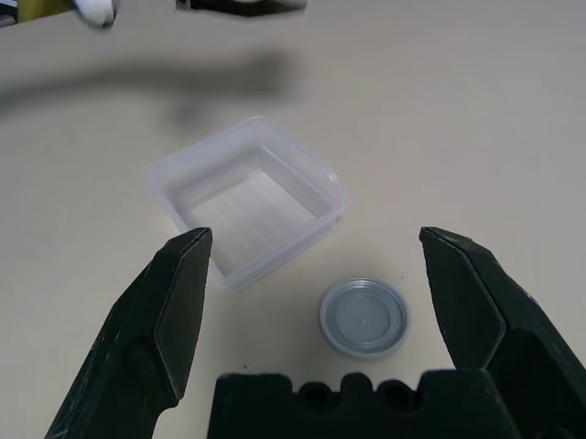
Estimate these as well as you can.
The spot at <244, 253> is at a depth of 24.8 cm.
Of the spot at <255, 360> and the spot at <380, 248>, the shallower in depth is the spot at <255, 360>.
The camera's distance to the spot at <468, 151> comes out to 30.1 cm.
